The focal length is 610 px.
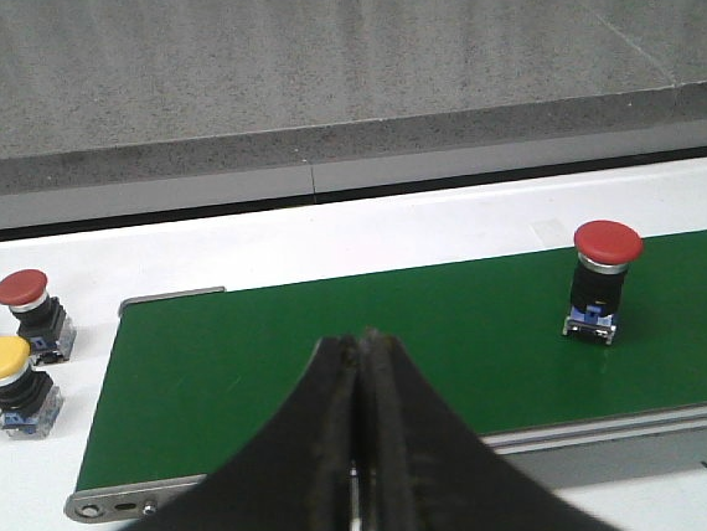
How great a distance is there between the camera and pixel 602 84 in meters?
0.617

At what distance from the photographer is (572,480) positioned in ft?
1.326

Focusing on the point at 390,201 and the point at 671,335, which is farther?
the point at 390,201

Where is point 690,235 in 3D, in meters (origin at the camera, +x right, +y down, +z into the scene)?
(0.261, -0.024, 0.474)

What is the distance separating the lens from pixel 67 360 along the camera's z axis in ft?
1.681

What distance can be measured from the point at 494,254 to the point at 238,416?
0.307m

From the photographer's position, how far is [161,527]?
0.199ft

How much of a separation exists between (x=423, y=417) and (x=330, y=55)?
69.6 centimetres

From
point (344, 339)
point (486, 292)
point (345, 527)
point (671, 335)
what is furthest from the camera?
point (486, 292)

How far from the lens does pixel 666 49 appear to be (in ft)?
2.210

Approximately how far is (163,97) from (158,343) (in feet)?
1.119

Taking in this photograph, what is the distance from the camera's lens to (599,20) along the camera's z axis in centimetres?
75.4

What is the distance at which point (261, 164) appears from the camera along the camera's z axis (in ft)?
2.027

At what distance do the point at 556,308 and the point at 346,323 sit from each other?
147 mm

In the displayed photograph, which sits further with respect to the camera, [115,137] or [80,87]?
[80,87]

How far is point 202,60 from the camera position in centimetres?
73.5

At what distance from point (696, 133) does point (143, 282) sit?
0.596 metres

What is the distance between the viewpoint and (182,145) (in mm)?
592

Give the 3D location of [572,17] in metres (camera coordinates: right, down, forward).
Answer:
(0.280, -0.316, 0.767)

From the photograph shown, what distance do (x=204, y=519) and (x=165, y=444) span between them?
0.330 m

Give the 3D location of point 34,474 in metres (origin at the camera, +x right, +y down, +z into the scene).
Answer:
(-0.221, 0.144, 0.433)

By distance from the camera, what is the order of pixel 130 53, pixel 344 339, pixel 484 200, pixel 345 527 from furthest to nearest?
1. pixel 130 53
2. pixel 484 200
3. pixel 344 339
4. pixel 345 527

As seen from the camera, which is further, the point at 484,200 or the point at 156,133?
the point at 484,200
